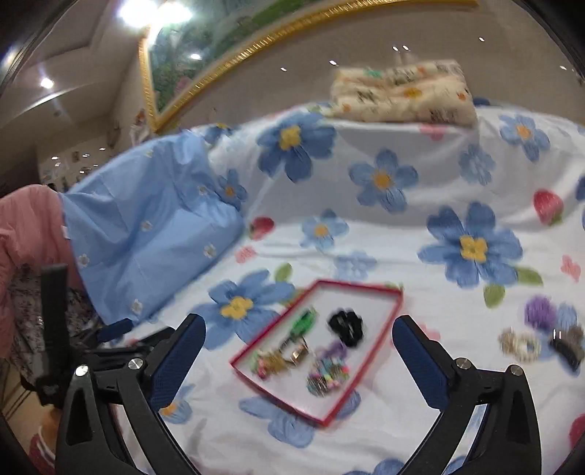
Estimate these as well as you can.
the black scrunchie grip opening ... 5 centimeters.
nearer to lens (the folded patterned quilt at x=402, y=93 / the black scrunchie) ... The black scrunchie.
